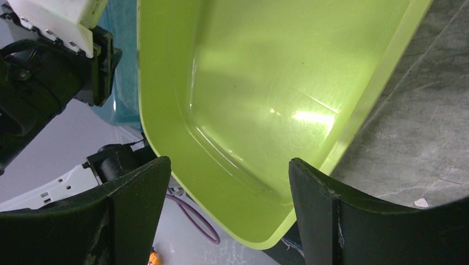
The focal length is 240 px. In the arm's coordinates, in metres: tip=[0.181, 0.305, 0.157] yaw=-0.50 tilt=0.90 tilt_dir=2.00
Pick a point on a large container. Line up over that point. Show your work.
Large container: at (266, 71)
Spot straight below the gripper: (334, 112)
Offset right in the image ≈ -0.087 m
Offset up in the image ≈ 0.034 m
Image right, in the arm's axes = (cos(yaw), sin(yaw)) = (cos(-0.50), sin(-0.50)) = (0.878, -0.479)
Image up, in the arm's axes = (-sin(yaw), cos(yaw)) = (0.479, 0.878)
Move = offset right × image right + offset up × image up = -0.087 × (0.878, -0.479) + 0.034 × (0.479, 0.878) = (-0.060, 0.072) m
Goal = tip + move = (0.181, 0.305) + (-0.060, 0.072) = (0.121, 0.377) m
Length of the move = √((-0.060)² + 0.072²) = 0.094 m
Lined up before the move (within 0.02 m)? 0.094 ≥ 0.02, so no
